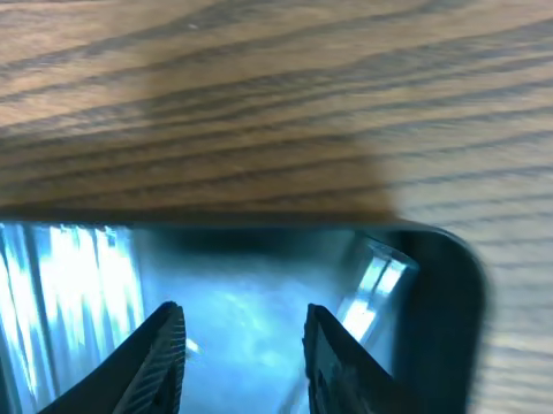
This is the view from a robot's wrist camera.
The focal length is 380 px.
- Can you tell how far the spot at pixel 12,224 is from the camera? Round it.
- 0.14 m
- What distance is there between the spot at pixel 341,211 and the spot at pixel 510,205? Round it.
- 0.06 m
- Verify: the spot at pixel 341,211 has smaller depth from the camera than the spot at pixel 457,361. Yes or no?
- No
- i need the depth for the spot at pixel 210,179
Round it.
- 0.14 m
- How far away from the viewer does the spot at pixel 247,177 sit? Round it.
- 0.14 m
- Depth of the spot at pixel 510,205 from the viewer? Round it.
- 0.14 m
